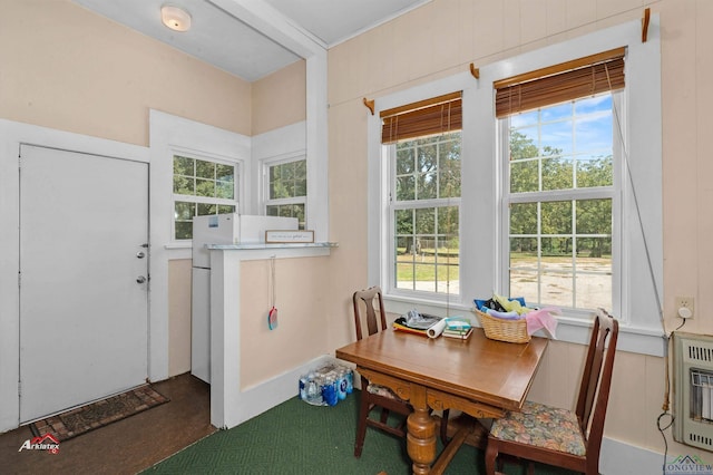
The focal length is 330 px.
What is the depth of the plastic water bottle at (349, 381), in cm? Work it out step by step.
Opposite edges: (349, 369), (349, 394)
Real size ~ 21.9 cm
Apparent size = 394 - 369 = 25 px
Distance = focal length * real size / apparent size = 330 * 21.9 / 25 = 289.1 cm
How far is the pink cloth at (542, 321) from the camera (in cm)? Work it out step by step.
Opposite edges: (525, 323), (557, 323)
Real size ~ 18.0 cm
Apparent size = 557 - 525 = 32 px
Distance = focal length * real size / apparent size = 330 * 18.0 / 32 = 185.6 cm
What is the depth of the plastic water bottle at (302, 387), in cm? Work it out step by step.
Opposite edges: (303, 375), (302, 400)
Real size ~ 20.6 cm
Apparent size = sqrt((303 - 302)**2 + (400 - 375)**2) = 25 px
Distance = focal length * real size / apparent size = 330 * 20.6 / 25 = 271.9 cm
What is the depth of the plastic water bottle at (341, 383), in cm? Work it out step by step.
Opposite edges: (341, 370), (342, 400)
Real size ~ 24.4 cm
Apparent size = sqrt((342 - 341)**2 + (400 - 370)**2) = 30 px
Distance = focal length * real size / apparent size = 330 * 24.4 / 30 = 268.4 cm
